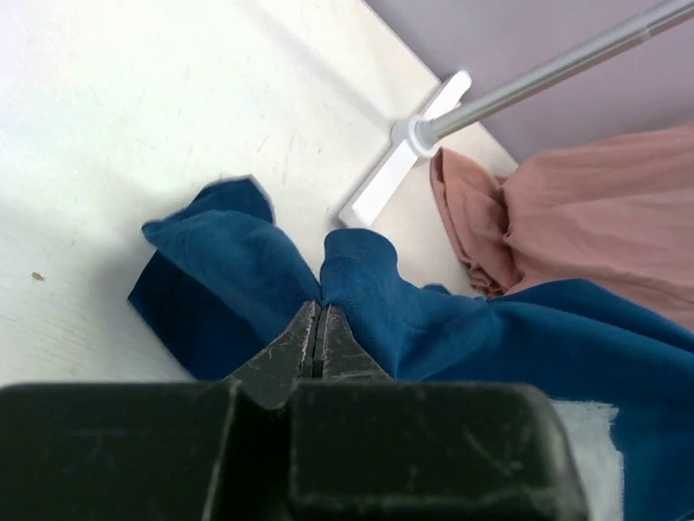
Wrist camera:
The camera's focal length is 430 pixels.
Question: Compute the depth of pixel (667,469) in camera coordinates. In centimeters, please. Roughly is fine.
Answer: 21 centimeters

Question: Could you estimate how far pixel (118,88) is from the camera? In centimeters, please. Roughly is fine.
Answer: 32 centimeters

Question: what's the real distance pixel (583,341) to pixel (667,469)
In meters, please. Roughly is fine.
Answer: 0.08 meters

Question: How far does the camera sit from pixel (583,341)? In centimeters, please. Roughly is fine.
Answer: 21 centimeters

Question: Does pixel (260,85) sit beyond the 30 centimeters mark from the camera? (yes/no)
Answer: yes

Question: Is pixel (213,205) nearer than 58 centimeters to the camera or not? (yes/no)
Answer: yes

